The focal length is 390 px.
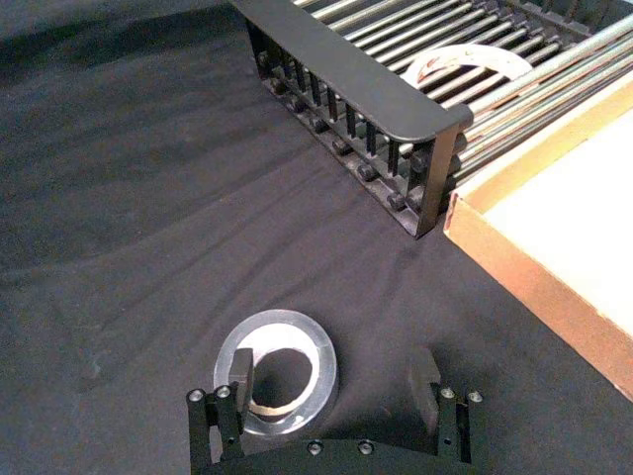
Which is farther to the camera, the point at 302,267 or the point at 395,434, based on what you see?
the point at 302,267

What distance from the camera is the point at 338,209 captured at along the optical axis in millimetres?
263

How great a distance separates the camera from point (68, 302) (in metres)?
0.250

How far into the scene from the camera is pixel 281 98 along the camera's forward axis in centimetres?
33.4

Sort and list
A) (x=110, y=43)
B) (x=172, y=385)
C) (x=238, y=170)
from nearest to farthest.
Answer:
1. (x=172, y=385)
2. (x=238, y=170)
3. (x=110, y=43)

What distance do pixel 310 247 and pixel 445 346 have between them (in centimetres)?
9.9

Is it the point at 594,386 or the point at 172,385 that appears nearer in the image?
the point at 594,386

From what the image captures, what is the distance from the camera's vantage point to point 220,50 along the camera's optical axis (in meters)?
0.396

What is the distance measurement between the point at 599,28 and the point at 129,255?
1.297 ft

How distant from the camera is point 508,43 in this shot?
32.6cm

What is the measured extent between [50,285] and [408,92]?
0.256 m

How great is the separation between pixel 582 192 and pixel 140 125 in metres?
0.348

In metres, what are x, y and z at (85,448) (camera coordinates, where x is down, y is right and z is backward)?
(0.106, -0.120, -0.198)

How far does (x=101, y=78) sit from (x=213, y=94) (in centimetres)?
13.9

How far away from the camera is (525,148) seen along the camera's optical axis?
0.220 metres

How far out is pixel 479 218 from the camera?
0.205 m

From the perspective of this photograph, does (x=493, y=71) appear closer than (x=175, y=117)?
Yes

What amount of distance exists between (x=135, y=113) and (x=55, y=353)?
0.224 meters

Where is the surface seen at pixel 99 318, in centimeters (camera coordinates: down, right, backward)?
(4.7, -13.7, -24.0)

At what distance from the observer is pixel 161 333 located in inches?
9.00

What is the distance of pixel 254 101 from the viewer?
0.342 metres

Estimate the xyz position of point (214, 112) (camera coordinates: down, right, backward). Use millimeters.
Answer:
(-115, -92, -340)

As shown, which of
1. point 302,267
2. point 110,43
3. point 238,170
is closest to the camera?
point 302,267
